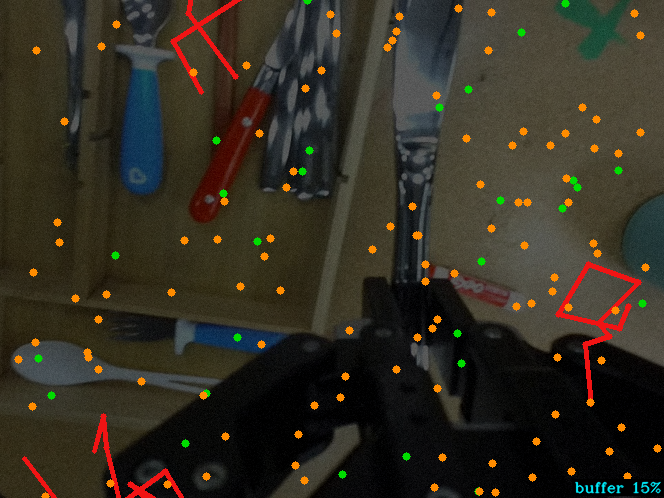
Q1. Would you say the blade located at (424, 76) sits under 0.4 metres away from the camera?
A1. Yes.

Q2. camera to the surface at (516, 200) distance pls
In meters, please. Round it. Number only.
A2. 0.46

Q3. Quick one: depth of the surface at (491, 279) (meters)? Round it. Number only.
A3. 0.49

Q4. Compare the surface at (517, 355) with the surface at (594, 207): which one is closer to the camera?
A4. surface at (517, 355)

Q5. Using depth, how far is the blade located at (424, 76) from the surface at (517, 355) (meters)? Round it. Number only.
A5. 0.08

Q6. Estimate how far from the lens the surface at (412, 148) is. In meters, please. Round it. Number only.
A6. 0.16

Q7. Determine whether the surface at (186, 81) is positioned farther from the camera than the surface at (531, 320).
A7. No.

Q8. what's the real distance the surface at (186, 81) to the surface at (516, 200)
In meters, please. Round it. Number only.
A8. 0.31

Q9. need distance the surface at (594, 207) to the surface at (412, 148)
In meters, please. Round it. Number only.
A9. 0.38

